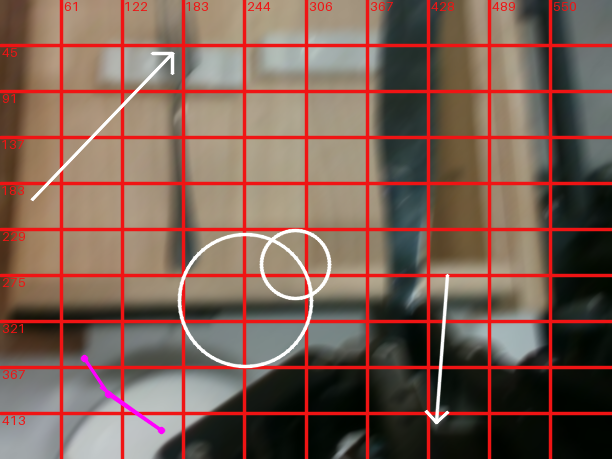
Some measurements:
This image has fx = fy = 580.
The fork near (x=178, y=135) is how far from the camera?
about 45.2 cm
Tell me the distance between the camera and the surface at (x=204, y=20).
about 47.4 cm
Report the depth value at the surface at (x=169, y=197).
about 44.3 cm
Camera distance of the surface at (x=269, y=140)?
about 45.4 cm
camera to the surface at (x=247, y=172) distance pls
about 44.9 cm
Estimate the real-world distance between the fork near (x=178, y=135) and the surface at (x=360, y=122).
about 14.3 cm
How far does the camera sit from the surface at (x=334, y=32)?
about 47.1 cm
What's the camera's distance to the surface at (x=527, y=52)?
about 43.4 cm
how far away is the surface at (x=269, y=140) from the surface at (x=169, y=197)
about 8.9 cm
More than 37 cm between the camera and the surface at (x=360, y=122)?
yes
